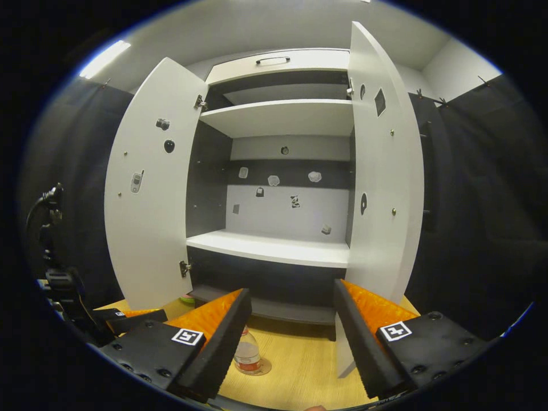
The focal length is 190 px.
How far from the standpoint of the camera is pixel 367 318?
0.076 metres

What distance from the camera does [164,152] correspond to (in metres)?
0.394

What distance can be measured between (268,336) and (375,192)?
55.9cm

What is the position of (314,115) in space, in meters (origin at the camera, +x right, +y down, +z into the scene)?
(0.122, -0.318, 0.494)

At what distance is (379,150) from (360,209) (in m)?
0.154

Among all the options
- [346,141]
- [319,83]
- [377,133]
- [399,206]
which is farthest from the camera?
[346,141]

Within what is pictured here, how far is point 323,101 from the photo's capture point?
410 mm

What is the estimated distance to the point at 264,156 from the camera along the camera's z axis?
2.371 ft

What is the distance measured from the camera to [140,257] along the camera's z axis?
328 mm

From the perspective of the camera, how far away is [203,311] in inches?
3.81

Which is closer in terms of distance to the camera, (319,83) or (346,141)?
(319,83)

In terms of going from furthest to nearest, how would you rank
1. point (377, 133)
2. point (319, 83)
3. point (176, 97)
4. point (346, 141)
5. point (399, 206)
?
point (346, 141) → point (319, 83) → point (176, 97) → point (377, 133) → point (399, 206)

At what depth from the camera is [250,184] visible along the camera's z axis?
0.739m

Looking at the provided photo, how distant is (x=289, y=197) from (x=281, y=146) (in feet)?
0.779

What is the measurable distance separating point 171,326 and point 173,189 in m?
0.454

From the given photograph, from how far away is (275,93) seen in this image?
58.9 cm

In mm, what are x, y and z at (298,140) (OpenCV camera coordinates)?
(94, -298, 685)

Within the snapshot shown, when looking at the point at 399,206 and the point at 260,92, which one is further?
the point at 260,92

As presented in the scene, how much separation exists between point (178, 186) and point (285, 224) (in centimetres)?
42.4

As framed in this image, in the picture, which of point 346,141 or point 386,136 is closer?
point 386,136

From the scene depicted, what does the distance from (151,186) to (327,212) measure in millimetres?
584

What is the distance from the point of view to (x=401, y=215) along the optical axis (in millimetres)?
148

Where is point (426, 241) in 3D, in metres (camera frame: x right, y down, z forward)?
(0.783, 0.208, 0.686)
